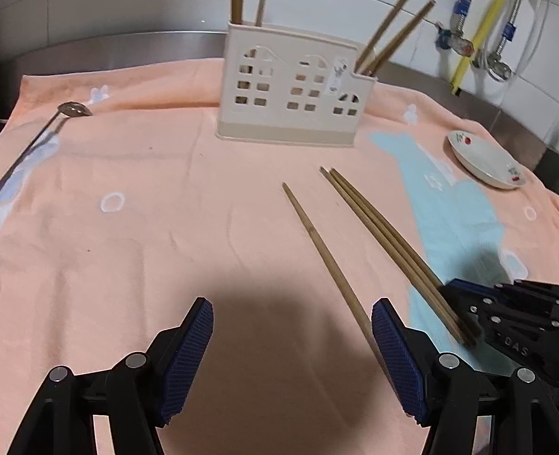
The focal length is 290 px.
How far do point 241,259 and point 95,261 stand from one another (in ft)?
0.381

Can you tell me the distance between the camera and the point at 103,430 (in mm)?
110

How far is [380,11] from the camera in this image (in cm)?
36.9

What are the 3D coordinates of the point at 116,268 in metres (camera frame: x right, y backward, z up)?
(-0.122, -0.189, -0.030)

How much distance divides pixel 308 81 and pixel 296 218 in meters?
0.166

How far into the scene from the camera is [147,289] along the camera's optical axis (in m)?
0.184

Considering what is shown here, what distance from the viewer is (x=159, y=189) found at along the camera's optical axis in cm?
25.5

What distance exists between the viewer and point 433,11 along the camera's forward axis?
364mm

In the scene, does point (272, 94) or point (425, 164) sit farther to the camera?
point (425, 164)

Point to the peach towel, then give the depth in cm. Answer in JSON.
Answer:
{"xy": [195, 206], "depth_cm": 24.9}

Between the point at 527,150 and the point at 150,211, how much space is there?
73.9cm

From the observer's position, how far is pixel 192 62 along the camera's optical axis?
363 millimetres

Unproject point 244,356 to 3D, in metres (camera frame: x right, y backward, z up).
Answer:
(-0.022, -0.166, -0.080)

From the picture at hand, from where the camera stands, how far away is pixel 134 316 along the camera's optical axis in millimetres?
168

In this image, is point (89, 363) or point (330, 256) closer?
point (89, 363)

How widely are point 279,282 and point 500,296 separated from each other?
18.7cm

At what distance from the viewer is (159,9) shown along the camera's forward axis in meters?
0.315

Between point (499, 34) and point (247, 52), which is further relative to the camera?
point (499, 34)
